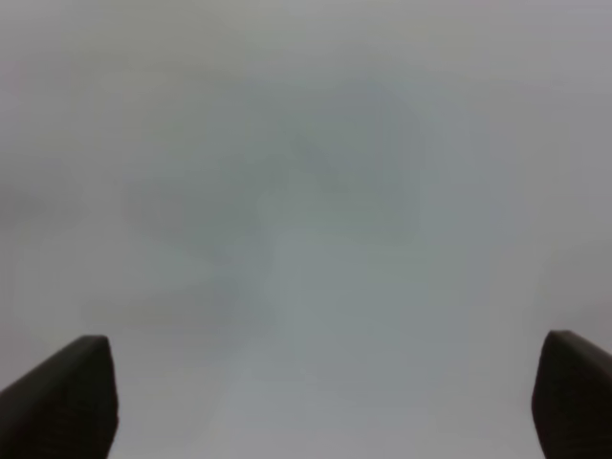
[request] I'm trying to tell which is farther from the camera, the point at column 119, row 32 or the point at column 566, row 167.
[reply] The point at column 119, row 32.
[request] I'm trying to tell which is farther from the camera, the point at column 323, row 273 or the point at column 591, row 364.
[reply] The point at column 323, row 273.
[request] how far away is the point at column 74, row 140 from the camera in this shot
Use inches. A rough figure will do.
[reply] 7 in.
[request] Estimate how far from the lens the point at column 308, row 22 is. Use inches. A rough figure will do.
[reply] 8 in.
